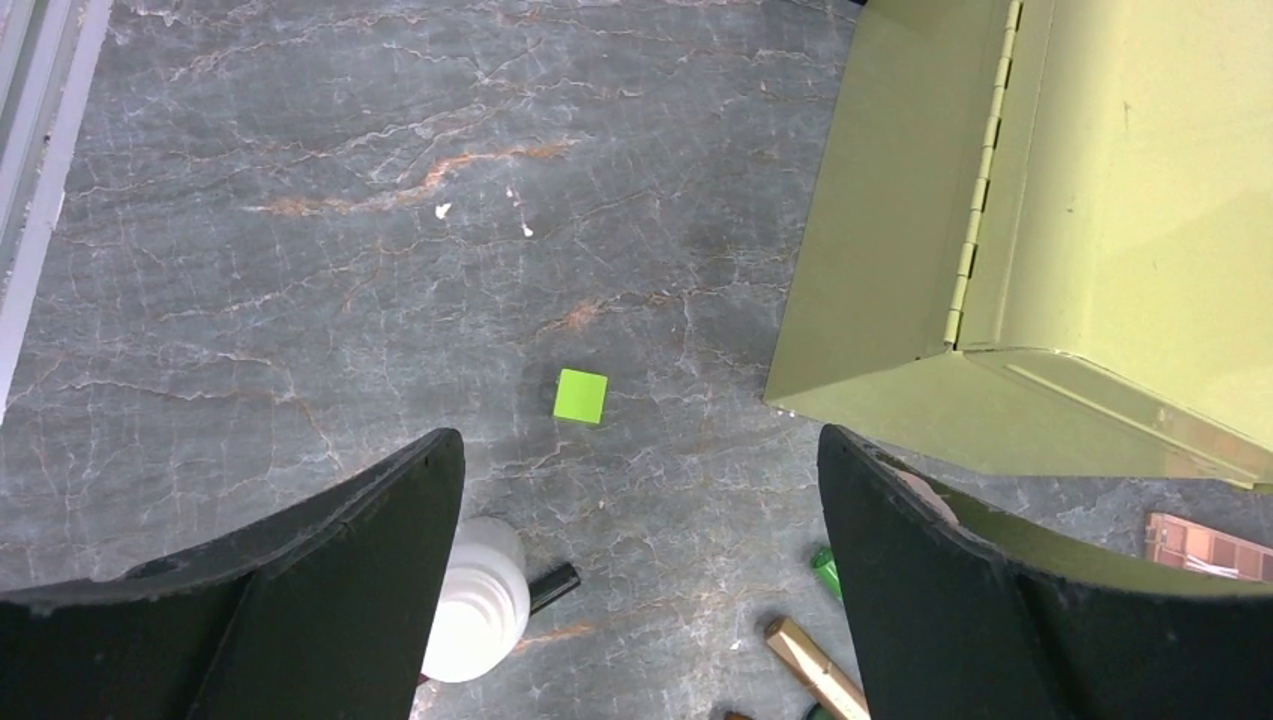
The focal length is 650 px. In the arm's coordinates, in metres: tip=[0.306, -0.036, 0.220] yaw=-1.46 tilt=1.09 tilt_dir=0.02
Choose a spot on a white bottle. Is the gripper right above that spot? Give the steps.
White bottle: at (484, 603)
Where the gripper would land: (574, 473)
Gap right in the picture ≈ -0.037 m
Gap up in the picture ≈ -0.044 m
Picture right, in the arm's axes = (cos(yaw), sin(yaw)) = (cos(-1.46), sin(-1.46)) = (0.111, -0.994)
Picture up, in the arm's axes = (-sin(yaw), cos(yaw)) = (0.994, 0.111)
Move = gap right × picture right + gap up × picture up = -0.037 × (0.111, -0.994) + (-0.044) × (0.994, 0.111) = (-0.048, 0.032) m
Target = tip + move = (0.306, -0.036) + (-0.048, 0.032) = (0.258, -0.004) m
Distance to move = √((-0.048)² + 0.032²) = 0.058 m
Lined up (within 0.02 m)? 0.058 ≥ 0.02, so no
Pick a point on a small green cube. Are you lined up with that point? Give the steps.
Small green cube: at (581, 386)
Where the gripper would land: (574, 473)
Gap right in the picture ≈ 0.001 m
Gap up in the picture ≈ 0.043 m
Picture right, in the arm's axes = (cos(yaw), sin(yaw)) = (cos(-1.46), sin(-1.46)) = (0.111, -0.994)
Picture up, in the arm's axes = (-sin(yaw), cos(yaw)) = (0.994, 0.111)
Move = gap right × picture right + gap up × picture up = 0.001 × (0.111, -0.994) + 0.043 × (0.994, 0.111) = (0.043, 0.004) m
Target = tip + move = (0.306, -0.036) + (0.043, 0.004) = (0.349, -0.032) m
Distance to move = √(0.043² + 0.004²) = 0.043 m
Lined up (within 0.02 m)? 0.043 ≥ 0.02, so no
